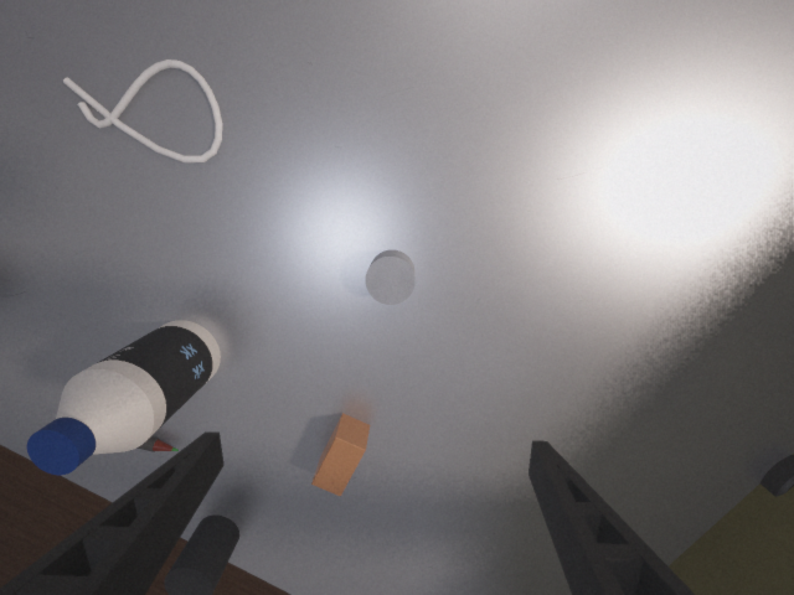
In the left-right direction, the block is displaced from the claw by 0.05 metres left.
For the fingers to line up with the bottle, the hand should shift 0.17 metres left.
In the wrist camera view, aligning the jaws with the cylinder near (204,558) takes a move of 0.18 metres left and 0.26 metres down.
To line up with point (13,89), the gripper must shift left.
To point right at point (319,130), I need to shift 0.06 metres left and 0.11 metres up.
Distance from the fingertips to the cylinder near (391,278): 0.20 metres.
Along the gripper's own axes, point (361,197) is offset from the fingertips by 0.03 metres left, 0.06 metres up and 0.23 metres forward.
